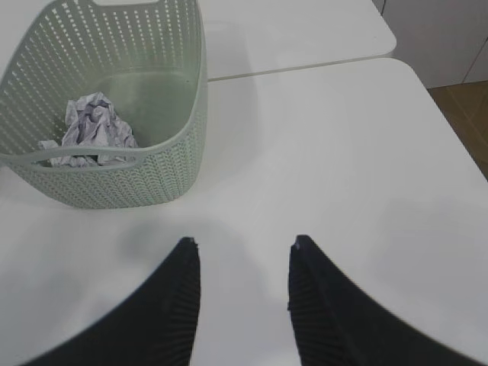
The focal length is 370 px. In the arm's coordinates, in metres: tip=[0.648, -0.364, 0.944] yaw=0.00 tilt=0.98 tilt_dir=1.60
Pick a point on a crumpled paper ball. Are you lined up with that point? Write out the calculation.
Crumpled paper ball: at (91, 129)
Where the gripper would land if it went straight down: (249, 330)
Gap right in the picture ≈ -0.132 m
Gap up in the picture ≈ 0.161 m
Picture right, in the arm's axes = (cos(yaw), sin(yaw)) = (cos(0.00), sin(0.00)) = (1.000, 0.000)
Picture up, in the arm's axes = (-sin(yaw), cos(yaw)) = (0.000, 1.000)
Move = gap right * picture right + gap up * picture up = -0.132 * (1.000, 0.000) + 0.161 * (0.000, 1.000) = (-0.132, 0.161) m
Goal = tip + move = (0.648, -0.364) + (-0.132, 0.161) = (0.516, -0.203) m
Distance to move = sqrt((-0.132)^2 + 0.161^2) = 0.208 m
Lined up (within 0.02 m)? 0.208 >= 0.02, so no
